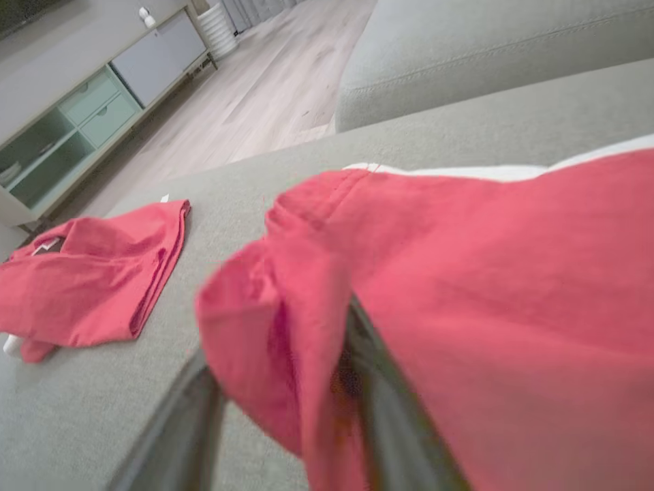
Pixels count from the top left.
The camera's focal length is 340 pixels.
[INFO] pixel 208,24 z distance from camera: 2879 mm.
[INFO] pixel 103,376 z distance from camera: 229 mm.
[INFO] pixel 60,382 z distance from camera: 247 mm.
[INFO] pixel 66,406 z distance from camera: 226 mm.
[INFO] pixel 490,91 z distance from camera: 461 mm.
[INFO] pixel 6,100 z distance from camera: 1715 mm.
